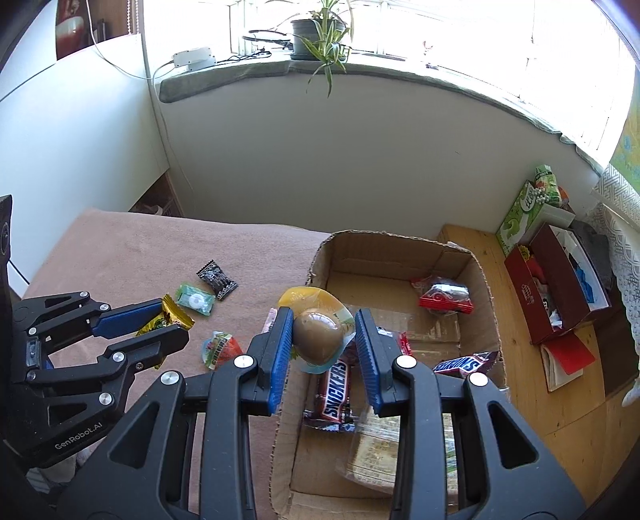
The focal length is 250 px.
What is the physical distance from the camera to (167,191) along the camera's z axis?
79.8 centimetres

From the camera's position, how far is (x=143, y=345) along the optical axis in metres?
0.10

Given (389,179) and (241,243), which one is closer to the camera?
(241,243)

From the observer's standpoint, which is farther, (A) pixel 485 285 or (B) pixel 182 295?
(B) pixel 182 295

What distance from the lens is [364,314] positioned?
110 mm

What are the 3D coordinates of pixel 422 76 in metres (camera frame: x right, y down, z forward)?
(0.236, -0.413, 0.435)

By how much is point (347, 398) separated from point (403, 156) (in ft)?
1.98

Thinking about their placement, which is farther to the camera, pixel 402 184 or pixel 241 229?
pixel 402 184

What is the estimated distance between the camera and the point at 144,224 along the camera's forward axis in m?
0.34

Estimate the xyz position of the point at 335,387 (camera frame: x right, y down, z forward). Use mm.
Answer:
(11, 112, 182)

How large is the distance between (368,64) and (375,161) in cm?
26.9

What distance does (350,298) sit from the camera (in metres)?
0.26

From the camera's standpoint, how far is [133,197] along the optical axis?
590 mm

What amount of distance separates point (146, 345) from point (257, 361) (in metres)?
0.08

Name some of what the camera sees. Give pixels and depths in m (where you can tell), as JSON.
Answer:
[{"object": "dark red box", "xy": [560, 280]}, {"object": "red-wrapped snack", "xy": [442, 298], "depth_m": 0.210}, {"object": "red-green snack", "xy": [218, 348], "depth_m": 0.208}, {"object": "plant", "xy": [321, 28]}, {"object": "green carton", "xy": [525, 208], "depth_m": 0.553}, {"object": "yellow-edged cup", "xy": [317, 334], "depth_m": 0.109}]

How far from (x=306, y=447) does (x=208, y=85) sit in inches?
30.24

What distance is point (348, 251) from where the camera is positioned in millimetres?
265

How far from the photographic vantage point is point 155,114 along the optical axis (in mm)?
569
